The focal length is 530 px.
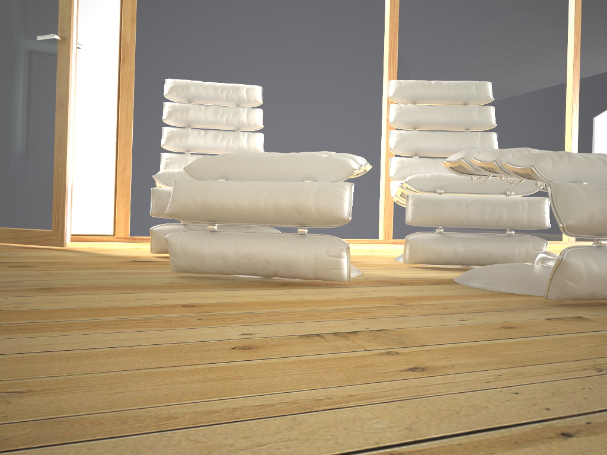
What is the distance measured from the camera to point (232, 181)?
1.57 metres

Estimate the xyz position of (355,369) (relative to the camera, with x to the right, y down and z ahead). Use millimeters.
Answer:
(69, 209, 695)

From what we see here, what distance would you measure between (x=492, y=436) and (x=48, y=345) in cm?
62

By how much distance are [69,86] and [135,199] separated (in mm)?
937

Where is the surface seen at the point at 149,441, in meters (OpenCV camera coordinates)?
(-0.14, 0.20, 0.46)

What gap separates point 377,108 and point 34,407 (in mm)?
3614

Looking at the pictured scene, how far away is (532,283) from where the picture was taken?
1.48 meters

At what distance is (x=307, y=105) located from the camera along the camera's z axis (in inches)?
146

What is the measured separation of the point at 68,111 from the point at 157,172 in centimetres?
88

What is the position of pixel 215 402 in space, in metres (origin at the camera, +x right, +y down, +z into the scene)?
(-0.09, 0.20, 0.56)

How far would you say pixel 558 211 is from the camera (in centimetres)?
125

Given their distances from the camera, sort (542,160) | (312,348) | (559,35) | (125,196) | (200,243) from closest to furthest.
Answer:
(312,348), (542,160), (200,243), (125,196), (559,35)

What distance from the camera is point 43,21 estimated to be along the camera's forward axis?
258cm

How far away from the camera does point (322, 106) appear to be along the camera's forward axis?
3746 mm

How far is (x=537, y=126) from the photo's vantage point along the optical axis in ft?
14.8

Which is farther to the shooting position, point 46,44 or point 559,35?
point 559,35

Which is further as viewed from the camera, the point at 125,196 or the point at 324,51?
the point at 324,51

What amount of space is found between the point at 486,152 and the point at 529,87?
335cm

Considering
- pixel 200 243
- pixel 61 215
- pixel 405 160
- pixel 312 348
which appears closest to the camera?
pixel 312 348

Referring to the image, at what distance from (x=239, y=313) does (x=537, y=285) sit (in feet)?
2.90

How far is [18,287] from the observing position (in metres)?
1.32

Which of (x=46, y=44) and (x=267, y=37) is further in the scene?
(x=267, y=37)

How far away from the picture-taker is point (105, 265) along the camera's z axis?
1876 millimetres
